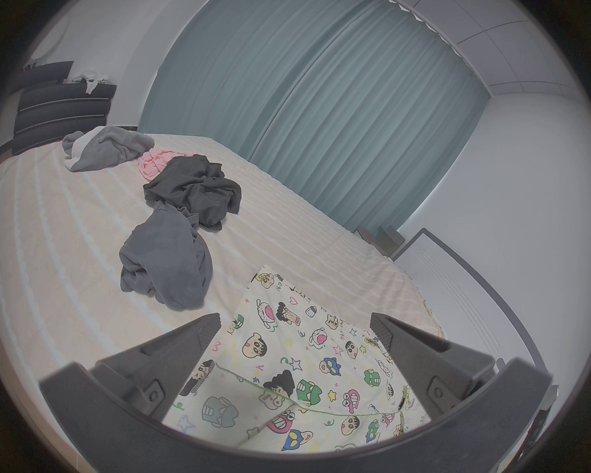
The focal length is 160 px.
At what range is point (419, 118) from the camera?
40.81 inches

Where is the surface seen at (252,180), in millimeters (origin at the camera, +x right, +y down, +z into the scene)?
(-238, -316, 859)

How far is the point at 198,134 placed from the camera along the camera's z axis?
1.347m

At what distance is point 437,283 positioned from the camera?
831 millimetres

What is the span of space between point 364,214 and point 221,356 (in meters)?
1.668

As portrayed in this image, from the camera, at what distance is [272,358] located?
8.59 inches

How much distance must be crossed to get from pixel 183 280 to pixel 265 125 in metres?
1.485

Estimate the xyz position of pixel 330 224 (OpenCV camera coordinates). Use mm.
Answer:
(244, -84, 1091)

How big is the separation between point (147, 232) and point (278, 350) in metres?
0.289

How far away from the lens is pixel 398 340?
6.0 cm

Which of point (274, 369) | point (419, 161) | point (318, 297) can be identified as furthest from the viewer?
point (419, 161)

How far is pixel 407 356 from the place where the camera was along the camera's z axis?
5.1 cm

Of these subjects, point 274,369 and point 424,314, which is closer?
point 274,369

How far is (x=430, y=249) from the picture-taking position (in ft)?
3.396

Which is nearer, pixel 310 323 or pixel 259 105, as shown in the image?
pixel 310 323

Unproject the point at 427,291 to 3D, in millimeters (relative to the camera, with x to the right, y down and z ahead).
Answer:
(913, 381, 865)

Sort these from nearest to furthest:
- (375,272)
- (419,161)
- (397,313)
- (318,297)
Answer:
(318,297) → (397,313) → (375,272) → (419,161)

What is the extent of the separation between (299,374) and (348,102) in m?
1.710

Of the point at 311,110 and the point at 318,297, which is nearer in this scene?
the point at 318,297

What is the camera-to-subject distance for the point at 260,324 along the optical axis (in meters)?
0.263

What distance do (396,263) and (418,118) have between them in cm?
140.0

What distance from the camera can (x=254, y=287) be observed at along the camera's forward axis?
32.6 cm

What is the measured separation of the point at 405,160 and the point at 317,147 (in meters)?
0.868
